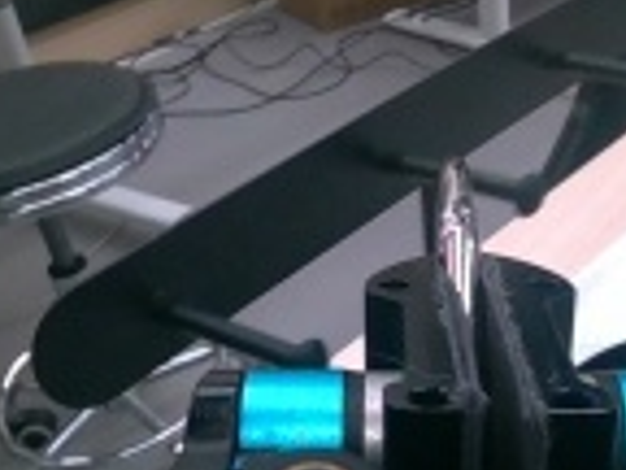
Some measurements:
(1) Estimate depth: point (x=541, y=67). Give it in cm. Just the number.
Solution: 25.3
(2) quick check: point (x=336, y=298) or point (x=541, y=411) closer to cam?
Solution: point (x=541, y=411)
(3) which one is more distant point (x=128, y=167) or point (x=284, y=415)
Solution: point (x=128, y=167)
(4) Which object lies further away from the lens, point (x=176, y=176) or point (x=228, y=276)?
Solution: point (x=176, y=176)
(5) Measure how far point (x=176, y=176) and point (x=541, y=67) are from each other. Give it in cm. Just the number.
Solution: 182.9
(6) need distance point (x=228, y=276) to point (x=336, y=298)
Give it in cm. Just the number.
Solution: 137.1
